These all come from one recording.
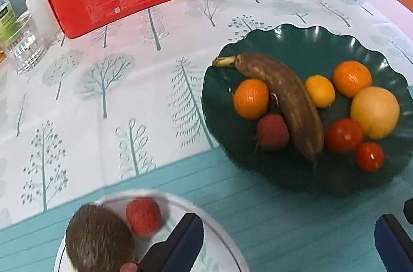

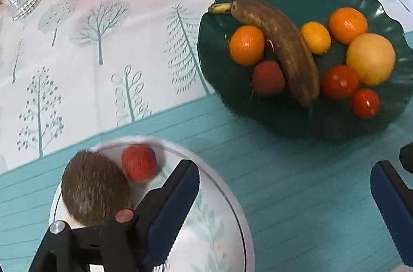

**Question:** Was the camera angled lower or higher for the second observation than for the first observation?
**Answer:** Lower

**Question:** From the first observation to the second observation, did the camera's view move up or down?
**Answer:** Down

